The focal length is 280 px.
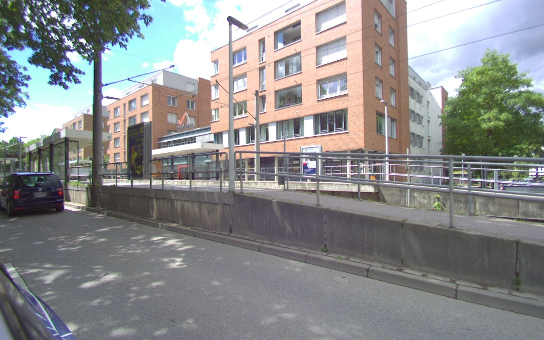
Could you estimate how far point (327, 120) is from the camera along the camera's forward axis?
919 inches

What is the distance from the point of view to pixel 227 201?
20.6 feet

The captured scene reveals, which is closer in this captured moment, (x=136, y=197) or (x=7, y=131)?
(x=136, y=197)

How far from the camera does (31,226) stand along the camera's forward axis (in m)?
8.74

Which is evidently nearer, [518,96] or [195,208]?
[195,208]

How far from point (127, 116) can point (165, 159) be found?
46485mm

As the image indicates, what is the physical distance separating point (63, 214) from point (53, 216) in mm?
313

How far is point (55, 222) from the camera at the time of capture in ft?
30.5

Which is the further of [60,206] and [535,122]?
[535,122]

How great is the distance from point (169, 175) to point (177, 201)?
1000 millimetres

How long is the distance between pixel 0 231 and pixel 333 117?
22914 mm

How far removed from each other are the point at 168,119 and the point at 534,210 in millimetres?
44688

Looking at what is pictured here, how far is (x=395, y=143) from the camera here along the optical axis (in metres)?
26.3

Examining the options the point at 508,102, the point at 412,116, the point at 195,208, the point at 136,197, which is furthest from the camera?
the point at 412,116

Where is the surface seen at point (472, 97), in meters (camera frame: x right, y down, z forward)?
(19.43, -6.62, 26.88)

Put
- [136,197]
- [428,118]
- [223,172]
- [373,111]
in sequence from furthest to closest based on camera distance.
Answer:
[428,118] → [373,111] → [136,197] → [223,172]

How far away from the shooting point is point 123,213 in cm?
1000

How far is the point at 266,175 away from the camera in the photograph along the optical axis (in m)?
5.69

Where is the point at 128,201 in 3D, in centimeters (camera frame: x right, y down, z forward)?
(-482, 108, 978)

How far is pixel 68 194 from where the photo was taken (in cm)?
1058

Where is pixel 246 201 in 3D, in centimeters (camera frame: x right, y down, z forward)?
(-44, 66, 594)

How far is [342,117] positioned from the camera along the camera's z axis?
22.3m

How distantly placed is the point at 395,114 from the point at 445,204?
17588mm
